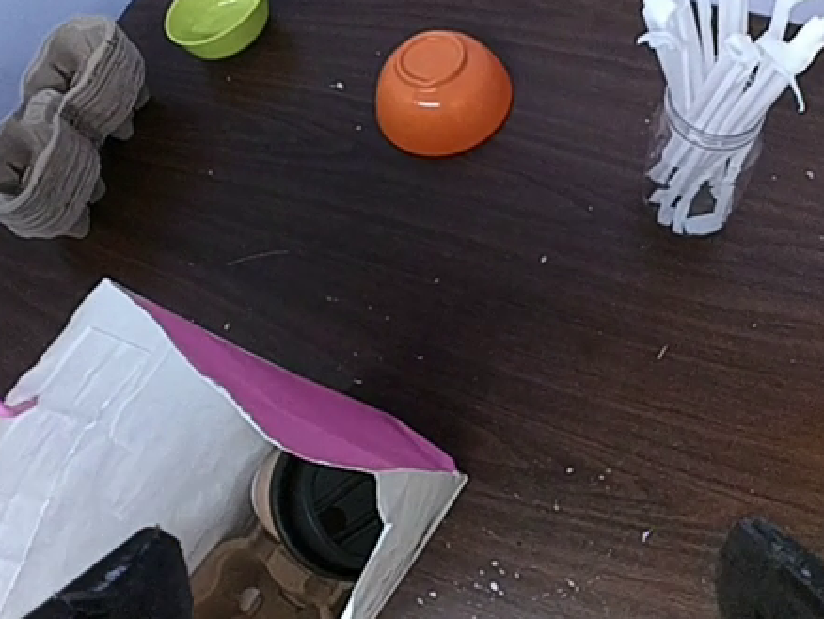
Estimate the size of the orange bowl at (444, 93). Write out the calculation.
True size ≈ 11.1 cm
Opposite edges: (377, 93), (512, 93)
Size in pixels = 512 - 377 = 135 px
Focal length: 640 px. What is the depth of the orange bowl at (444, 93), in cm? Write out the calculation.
Depth = focal length * true size / size in pixels = 640 * 11.1 / 135 = 52.6 cm
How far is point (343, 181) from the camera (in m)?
0.524
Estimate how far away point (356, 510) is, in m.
0.288
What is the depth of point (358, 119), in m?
0.550
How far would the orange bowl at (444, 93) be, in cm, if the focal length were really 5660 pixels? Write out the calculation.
Depth = focal length * true size / size in pixels = 5660 * 11.1 / 135 = 465.4 cm
